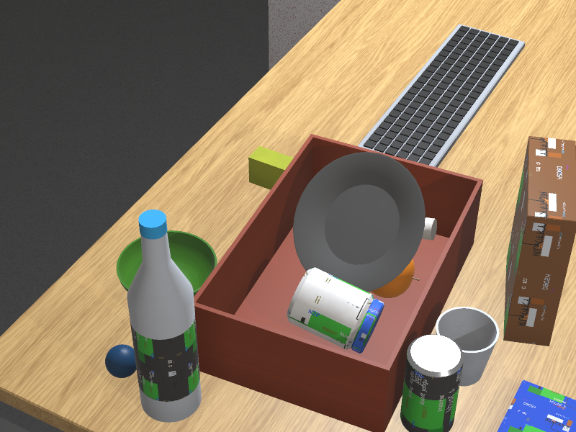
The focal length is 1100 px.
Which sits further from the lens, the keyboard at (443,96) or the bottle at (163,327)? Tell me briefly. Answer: The keyboard, I'd say.
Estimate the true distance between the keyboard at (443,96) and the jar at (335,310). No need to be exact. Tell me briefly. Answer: Around 0.6 m, point to point.
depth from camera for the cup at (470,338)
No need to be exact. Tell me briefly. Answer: Maybe 1.4 m.
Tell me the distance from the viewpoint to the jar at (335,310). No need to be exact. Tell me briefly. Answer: 1.4 m.
